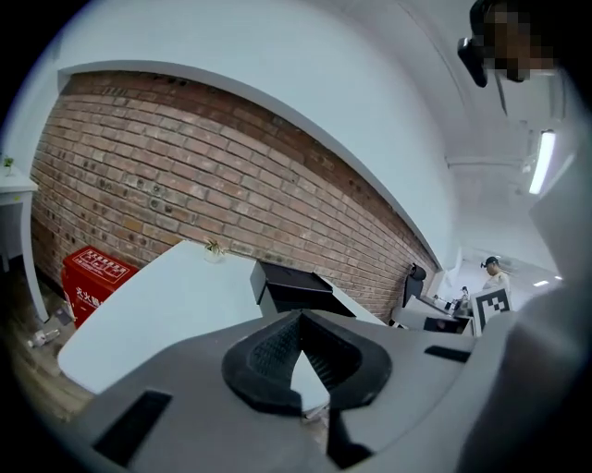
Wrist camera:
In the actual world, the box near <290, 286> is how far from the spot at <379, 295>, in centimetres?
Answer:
125.5 cm.
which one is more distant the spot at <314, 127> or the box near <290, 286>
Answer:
The spot at <314, 127>.
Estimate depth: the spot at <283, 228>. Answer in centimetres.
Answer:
68.4 cm.
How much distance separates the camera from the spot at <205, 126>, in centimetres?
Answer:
44.1 cm.
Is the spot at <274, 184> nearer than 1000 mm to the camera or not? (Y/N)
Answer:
Y.
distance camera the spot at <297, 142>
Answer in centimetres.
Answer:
61.9 cm.
